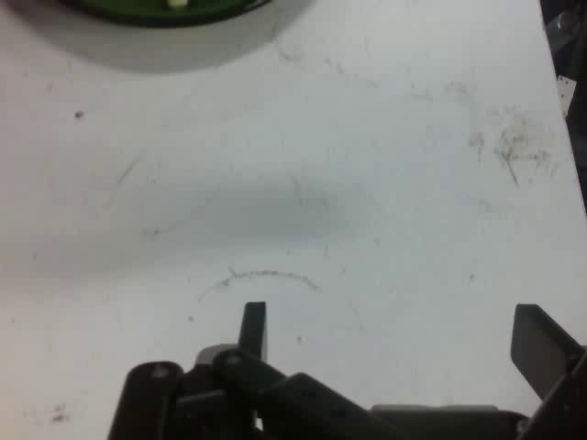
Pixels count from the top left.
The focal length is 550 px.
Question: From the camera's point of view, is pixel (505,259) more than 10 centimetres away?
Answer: yes

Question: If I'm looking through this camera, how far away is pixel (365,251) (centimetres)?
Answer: Close to 29.8 centimetres.

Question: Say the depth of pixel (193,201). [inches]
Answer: 11.7 inches, roughly.

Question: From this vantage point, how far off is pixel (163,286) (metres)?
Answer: 0.288 metres or so.

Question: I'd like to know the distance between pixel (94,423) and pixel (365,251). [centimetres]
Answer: They're about 16.1 centimetres apart.

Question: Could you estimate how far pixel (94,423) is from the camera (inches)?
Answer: It's roughly 10.8 inches from the lens.

